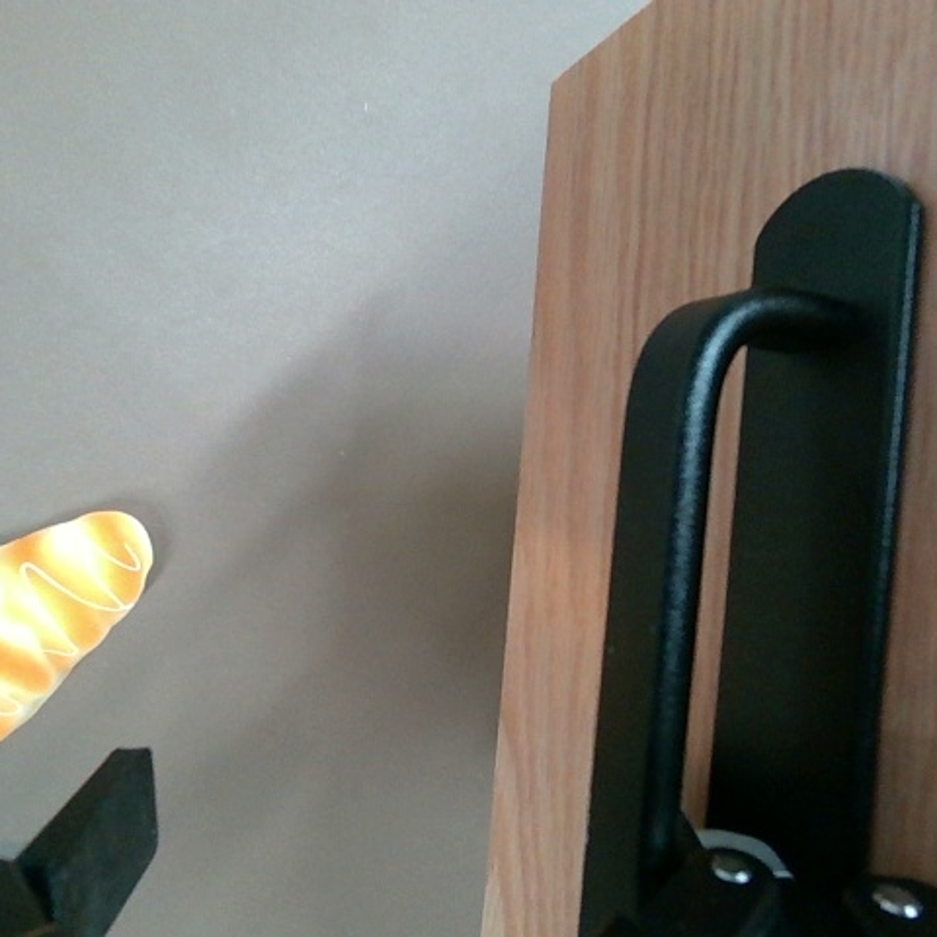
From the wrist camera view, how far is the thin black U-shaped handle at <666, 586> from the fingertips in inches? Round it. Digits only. 3
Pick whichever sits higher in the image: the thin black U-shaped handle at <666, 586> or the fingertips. the thin black U-shaped handle at <666, 586>
